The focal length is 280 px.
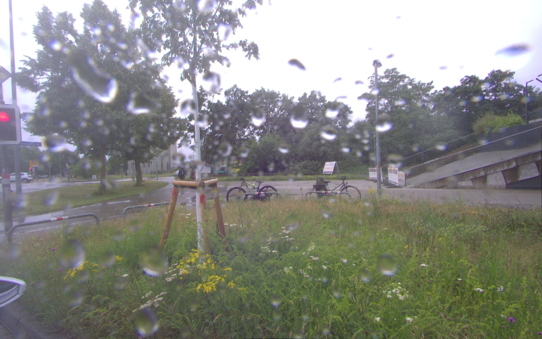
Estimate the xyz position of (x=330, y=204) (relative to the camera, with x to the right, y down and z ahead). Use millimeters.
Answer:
(1678, 810, 7789)

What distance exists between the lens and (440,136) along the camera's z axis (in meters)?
34.9

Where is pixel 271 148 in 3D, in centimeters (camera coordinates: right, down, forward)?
(7, -385, 4245)

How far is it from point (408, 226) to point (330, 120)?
42428 mm

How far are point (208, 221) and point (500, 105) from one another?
44654 millimetres

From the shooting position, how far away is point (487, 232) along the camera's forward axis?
388cm

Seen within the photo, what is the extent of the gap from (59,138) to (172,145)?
13293 mm

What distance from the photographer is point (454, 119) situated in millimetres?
35186

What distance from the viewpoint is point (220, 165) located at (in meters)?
50.1

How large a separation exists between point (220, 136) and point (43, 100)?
39.7 m

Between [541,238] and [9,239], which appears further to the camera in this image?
[9,239]

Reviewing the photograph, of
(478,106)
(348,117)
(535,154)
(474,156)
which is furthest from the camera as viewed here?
(348,117)

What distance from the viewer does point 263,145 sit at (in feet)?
134

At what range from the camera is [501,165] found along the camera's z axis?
12872 mm

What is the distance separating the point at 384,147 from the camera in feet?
130

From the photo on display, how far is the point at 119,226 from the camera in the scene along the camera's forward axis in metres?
6.18

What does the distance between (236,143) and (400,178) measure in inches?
1413

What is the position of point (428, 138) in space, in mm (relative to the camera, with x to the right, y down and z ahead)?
(20562, -4564, 36135)

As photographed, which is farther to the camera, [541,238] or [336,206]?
[336,206]

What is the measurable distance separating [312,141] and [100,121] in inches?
1248

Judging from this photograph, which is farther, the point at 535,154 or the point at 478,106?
the point at 478,106

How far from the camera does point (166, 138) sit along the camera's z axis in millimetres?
29947

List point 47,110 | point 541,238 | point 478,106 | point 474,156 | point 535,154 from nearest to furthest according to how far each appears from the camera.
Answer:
1. point 541,238
2. point 535,154
3. point 474,156
4. point 47,110
5. point 478,106
